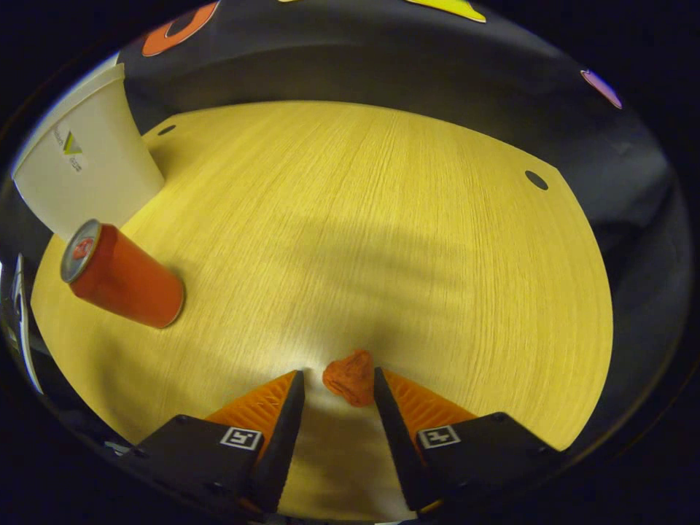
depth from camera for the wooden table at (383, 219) About 223 millimeters
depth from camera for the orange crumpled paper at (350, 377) About 141 millimeters
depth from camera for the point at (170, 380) About 137 millimeters
